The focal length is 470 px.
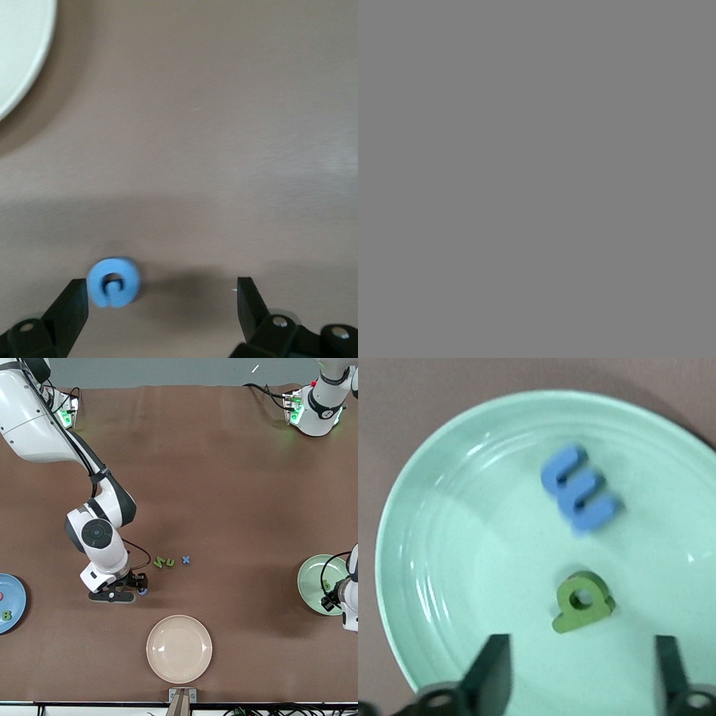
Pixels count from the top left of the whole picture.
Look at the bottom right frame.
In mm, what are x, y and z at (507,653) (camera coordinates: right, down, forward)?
(-9, 37, 160)

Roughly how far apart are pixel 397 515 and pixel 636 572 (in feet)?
0.386

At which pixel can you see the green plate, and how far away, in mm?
(435, 567), 258 mm

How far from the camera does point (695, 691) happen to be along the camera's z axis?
0.118 m

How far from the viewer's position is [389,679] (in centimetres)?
31.3

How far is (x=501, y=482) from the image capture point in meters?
0.230

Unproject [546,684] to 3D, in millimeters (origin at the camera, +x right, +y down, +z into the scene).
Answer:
(6, 78, 259)

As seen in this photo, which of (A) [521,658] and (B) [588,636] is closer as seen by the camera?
(B) [588,636]

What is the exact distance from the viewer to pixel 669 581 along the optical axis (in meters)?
0.213

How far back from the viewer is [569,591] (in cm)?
22.7

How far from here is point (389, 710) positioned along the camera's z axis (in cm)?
32.1

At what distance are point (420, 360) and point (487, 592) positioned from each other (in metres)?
0.121

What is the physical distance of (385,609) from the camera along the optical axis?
257 mm

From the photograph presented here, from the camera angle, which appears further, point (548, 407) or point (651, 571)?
point (651, 571)

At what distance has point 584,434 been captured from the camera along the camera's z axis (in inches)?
8.01

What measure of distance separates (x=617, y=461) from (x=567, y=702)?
5.17 inches

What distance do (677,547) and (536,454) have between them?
0.253ft

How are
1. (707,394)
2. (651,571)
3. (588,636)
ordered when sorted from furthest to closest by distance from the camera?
(588,636) > (651,571) > (707,394)
